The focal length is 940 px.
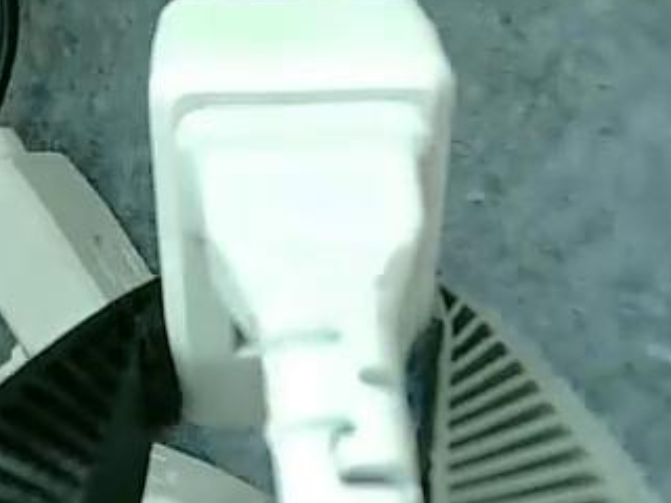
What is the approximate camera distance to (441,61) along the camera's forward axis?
10.6 centimetres

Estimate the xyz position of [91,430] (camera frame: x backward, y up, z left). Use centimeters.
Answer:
(-10.0, -1.9, 2.6)

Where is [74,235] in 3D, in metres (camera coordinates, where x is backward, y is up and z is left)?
(-0.186, 0.003, 0.052)

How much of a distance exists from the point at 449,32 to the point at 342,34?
97 millimetres

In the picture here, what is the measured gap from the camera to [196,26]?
0.110 metres

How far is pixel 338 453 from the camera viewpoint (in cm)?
8.8

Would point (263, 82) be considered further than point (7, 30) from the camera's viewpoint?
No

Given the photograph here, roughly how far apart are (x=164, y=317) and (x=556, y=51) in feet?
0.359

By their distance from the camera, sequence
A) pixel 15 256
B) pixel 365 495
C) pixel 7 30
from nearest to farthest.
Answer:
pixel 365 495 < pixel 15 256 < pixel 7 30

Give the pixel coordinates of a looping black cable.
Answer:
[9, 7]

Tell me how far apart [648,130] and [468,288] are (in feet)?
0.153

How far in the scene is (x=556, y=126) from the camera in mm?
194

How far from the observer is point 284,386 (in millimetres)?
92

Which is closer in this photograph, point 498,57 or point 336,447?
point 336,447

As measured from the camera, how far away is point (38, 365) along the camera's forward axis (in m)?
0.107

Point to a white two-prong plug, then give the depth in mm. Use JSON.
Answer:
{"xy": [302, 135], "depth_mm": 104}

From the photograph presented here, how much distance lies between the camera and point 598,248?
0.630 feet

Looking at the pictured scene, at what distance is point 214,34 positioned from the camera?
0.109 meters

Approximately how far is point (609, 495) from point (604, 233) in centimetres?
10.5
